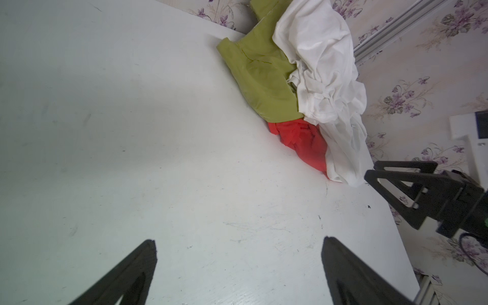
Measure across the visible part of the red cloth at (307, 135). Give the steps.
Physical size ≈ 7.1 cm
Opposite edges: (295, 150), (316, 126)
Size in pixels = √((316 − 295)² + (150 − 126)²) = 32 px
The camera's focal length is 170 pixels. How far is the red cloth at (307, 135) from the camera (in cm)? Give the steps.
Distance = focal length × physical size ÷ size in pixels = 170 × 7.1 ÷ 32 = 37.7 cm
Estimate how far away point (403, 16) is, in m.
0.535
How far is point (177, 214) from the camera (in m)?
0.231
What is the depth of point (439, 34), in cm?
49.8
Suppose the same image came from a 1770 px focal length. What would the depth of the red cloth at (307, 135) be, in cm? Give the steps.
Distance = focal length × physical size ÷ size in pixels = 1770 × 7.1 ÷ 32 = 392.7 cm
